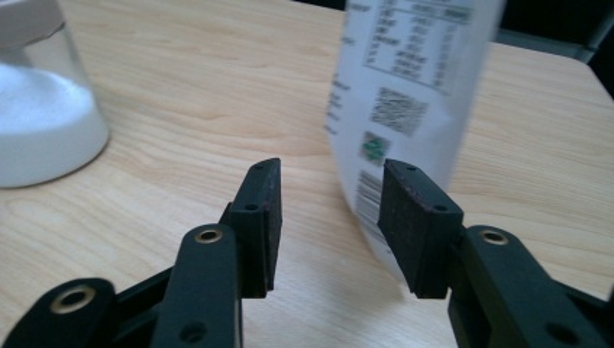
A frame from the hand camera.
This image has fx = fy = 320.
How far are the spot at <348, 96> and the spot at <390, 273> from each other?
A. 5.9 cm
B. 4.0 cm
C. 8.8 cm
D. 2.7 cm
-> C
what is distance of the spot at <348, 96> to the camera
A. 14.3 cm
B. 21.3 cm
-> A
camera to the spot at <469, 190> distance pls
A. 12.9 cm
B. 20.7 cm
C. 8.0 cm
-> B
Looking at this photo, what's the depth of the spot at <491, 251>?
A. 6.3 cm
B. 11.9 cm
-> A
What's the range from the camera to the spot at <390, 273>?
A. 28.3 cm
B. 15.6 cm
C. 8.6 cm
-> B
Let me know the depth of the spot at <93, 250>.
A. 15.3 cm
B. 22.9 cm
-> A
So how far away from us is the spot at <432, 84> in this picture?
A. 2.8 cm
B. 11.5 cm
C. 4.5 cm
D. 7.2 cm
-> B
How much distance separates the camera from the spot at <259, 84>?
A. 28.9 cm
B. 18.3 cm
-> A
